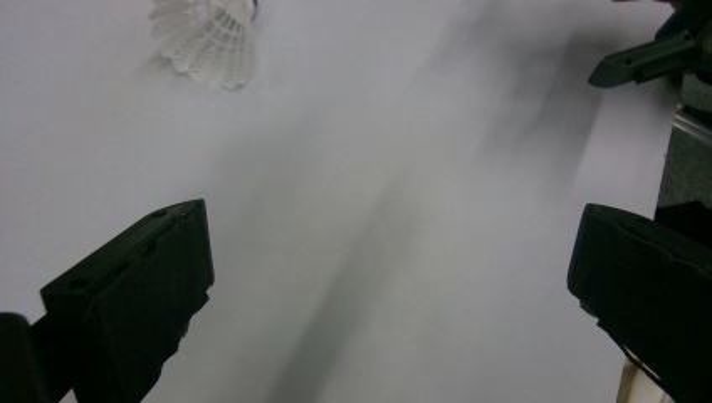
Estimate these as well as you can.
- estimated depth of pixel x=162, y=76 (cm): 24.3
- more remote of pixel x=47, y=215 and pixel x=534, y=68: pixel x=534, y=68
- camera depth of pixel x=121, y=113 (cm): 23.0
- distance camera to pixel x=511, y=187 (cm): 24.4
